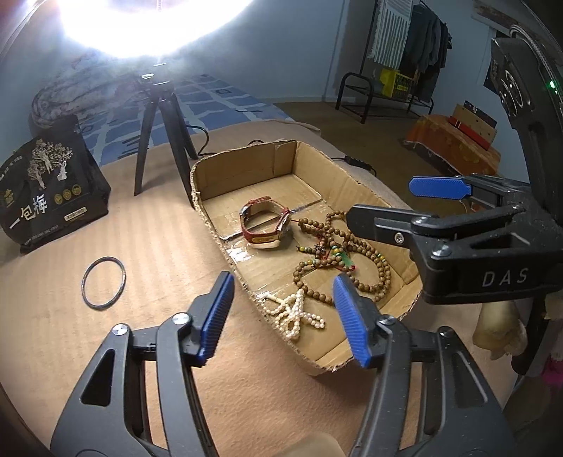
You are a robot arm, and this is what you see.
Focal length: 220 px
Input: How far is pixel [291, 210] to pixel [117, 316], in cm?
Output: 26.0
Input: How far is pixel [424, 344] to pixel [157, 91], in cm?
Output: 32.0
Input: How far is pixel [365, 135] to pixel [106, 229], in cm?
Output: 156.3
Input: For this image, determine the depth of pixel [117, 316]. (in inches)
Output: 6.6
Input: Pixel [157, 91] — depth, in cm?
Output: 19.6
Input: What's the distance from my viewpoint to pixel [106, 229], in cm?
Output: 24.1
